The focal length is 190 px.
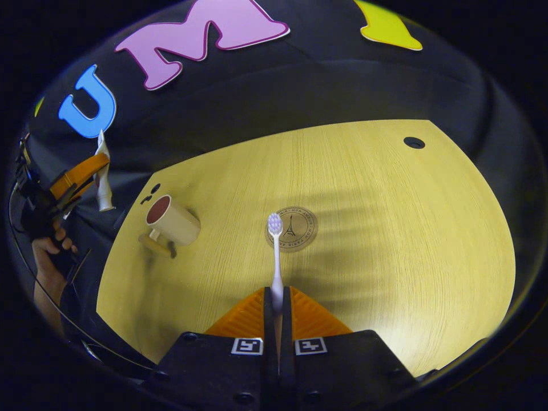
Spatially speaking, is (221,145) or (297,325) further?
(221,145)

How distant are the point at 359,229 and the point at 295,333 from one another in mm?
228

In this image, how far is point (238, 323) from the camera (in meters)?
0.081

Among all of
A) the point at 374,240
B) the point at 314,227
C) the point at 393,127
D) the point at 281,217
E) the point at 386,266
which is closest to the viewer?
the point at 386,266

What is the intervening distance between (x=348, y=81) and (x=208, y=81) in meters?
0.329

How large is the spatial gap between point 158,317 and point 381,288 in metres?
0.433

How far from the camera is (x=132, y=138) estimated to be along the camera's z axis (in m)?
0.461

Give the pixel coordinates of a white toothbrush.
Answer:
(276, 251)

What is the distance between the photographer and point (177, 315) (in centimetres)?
26.3

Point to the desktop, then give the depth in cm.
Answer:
[389,228], 24.3 cm

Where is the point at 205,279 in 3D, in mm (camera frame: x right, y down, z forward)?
(-126, 155, 300)

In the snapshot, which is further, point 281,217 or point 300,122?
point 300,122

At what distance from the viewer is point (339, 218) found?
28.9cm

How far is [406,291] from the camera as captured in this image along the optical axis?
174 millimetres

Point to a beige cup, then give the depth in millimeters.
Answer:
(172, 225), 313 millimeters

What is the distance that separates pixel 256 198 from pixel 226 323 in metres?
0.322

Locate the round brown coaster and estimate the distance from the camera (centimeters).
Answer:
(291, 228), 30.9 centimeters

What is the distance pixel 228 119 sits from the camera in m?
0.452

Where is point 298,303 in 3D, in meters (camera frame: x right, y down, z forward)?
(0.017, 0.076, 0.108)

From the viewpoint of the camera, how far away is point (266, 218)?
0.344 meters

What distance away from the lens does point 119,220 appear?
2.471ft

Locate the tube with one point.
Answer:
(103,191)
